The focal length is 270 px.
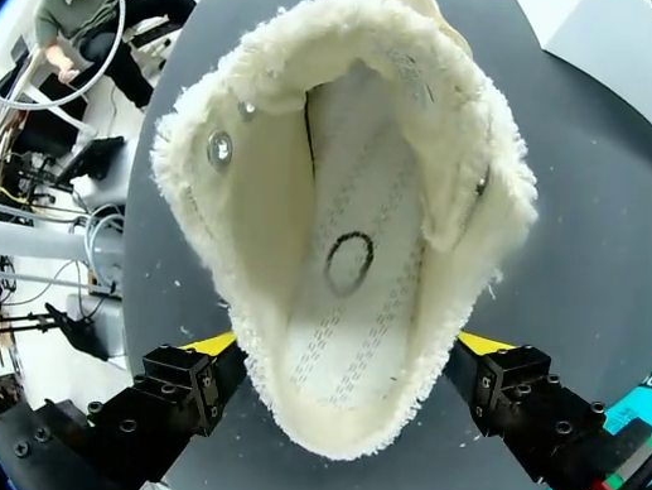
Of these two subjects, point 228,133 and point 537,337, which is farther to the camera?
point 537,337

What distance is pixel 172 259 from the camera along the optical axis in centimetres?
15.7

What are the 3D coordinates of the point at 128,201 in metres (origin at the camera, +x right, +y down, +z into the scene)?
(-0.158, -0.033, 0.166)

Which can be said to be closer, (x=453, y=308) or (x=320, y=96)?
(x=453, y=308)

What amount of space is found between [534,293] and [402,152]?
125 mm

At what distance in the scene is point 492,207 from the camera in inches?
1.94

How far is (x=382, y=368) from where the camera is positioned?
0.129 m

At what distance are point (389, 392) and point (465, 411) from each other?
6.4 centimetres

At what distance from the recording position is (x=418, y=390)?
8.7cm

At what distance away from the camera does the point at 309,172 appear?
0.451 feet

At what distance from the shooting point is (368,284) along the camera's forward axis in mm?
136

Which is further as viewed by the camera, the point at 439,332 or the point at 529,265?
the point at 529,265

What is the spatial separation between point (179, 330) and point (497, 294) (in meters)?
0.205

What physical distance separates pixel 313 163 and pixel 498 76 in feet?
0.537

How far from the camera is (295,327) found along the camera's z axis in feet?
0.451

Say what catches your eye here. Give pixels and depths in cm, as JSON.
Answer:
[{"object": "shoe", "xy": [348, 231], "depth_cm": 14.0}]

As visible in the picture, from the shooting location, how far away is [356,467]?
0.440 ft

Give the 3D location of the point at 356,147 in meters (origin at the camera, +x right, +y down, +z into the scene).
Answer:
(0.017, -0.057, 0.148)
